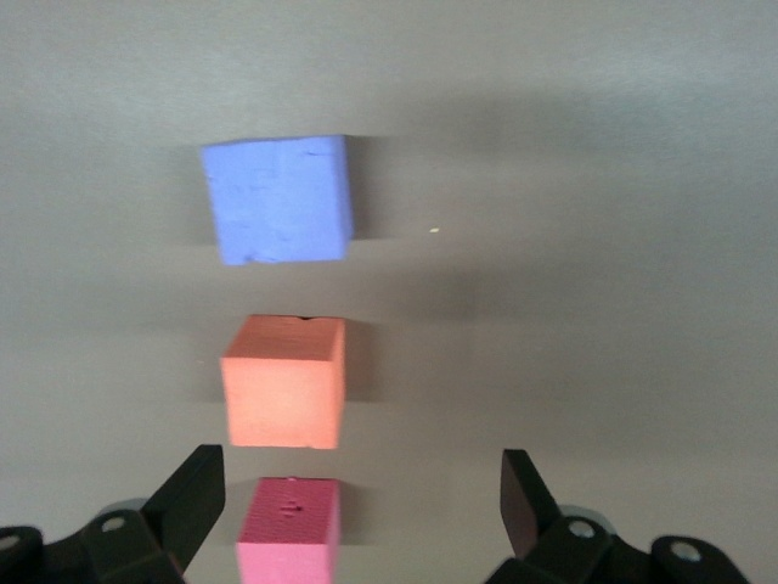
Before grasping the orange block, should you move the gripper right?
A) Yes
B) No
B
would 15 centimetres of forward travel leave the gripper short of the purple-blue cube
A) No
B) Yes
A
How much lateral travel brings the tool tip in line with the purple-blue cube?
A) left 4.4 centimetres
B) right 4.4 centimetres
A
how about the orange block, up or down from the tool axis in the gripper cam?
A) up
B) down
A
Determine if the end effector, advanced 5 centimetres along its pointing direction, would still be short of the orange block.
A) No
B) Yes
B
